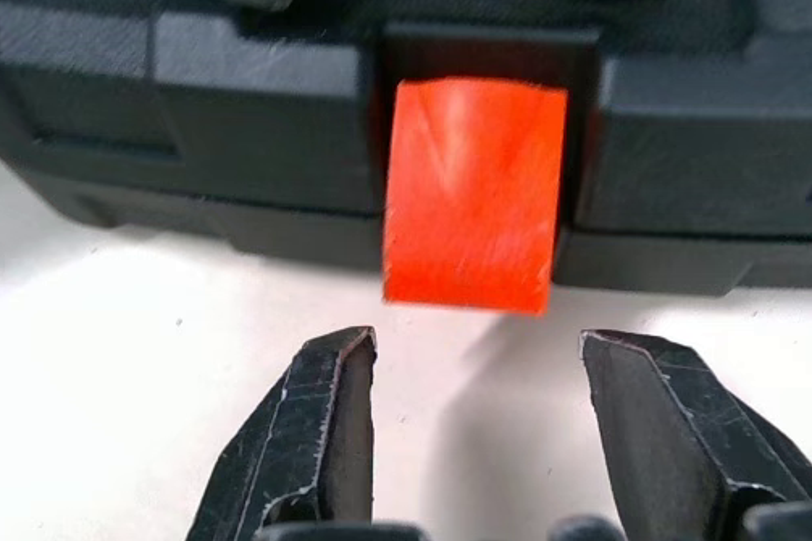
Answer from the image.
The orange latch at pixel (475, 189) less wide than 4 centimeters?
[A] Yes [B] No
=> [A]
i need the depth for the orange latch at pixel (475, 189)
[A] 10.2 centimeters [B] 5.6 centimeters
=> [A]
